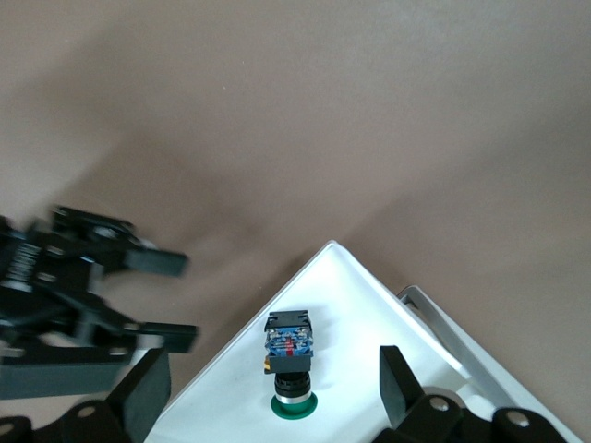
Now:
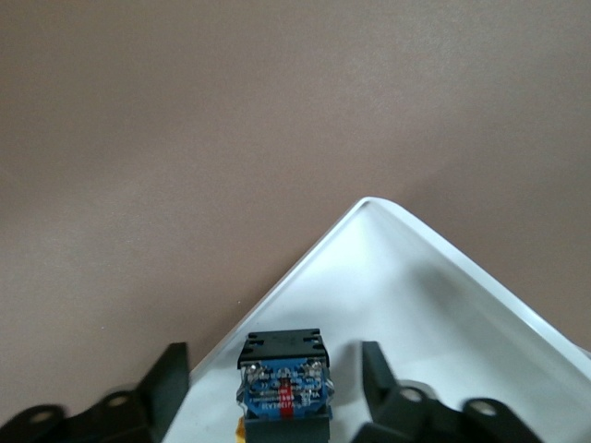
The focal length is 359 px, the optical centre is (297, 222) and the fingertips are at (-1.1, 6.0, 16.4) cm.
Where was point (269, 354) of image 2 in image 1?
[280, 325]
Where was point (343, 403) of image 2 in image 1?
[320, 349]
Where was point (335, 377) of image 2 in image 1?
[315, 335]
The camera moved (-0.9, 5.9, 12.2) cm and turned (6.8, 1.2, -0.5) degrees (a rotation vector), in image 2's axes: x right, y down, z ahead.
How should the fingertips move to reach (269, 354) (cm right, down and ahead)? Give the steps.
In image 1: (280, 325)
Lens distortion: small
Corrected for the turn = (280, 325) rotated by (-6.8, -1.2, 0.5) degrees = (270, 373)
Parallax in y = 373 - 354 = 19 px
Pixels from centre = 373 - 222 = 151 px
Depth = (focal length × move down - pixels from centre × move ahead) / parallax = (359 × 5.9 - 151 × 12.2) / 19 = (2118.1 - 1842.2) / 19 = 275.9 / 19 = 14.5 cm
Right of the camera = (x - centre x) × depth / focal length = (269 - 297) × 14.5 / 359 = -1.1 cm
Down from the camera = (y - centre y) × depth / focal length = (354 - 222) × 14.5 / 359 = 5.3 cm
From the fingertips = (right, down, depth) - fingertips = (-1.1, 5.3, 14.5) - (-1.1, 6.0, 16.4) = (0.0, -0.7, -1.9) cm
Between the fingers? yes
